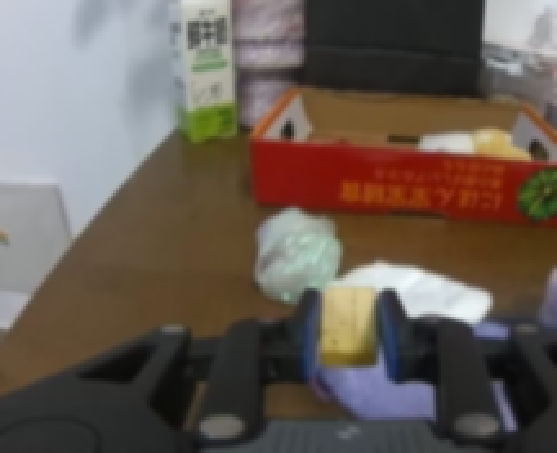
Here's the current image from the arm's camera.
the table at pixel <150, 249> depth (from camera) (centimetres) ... 37.9
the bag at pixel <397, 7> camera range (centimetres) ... 53.3
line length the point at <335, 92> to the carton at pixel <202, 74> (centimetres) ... 18.7
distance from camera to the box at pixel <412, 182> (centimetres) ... 38.3
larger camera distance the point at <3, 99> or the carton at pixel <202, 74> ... point at <3, 99>
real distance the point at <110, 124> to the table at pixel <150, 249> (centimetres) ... 51.5
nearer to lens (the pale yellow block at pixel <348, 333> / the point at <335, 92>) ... pale yellow block at pixel <348, 333>
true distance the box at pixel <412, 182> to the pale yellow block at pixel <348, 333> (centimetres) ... 28.3
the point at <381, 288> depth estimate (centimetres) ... 29.3
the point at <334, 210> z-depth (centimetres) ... 41.8
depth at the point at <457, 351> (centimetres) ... 8.2
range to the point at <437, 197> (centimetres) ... 38.7
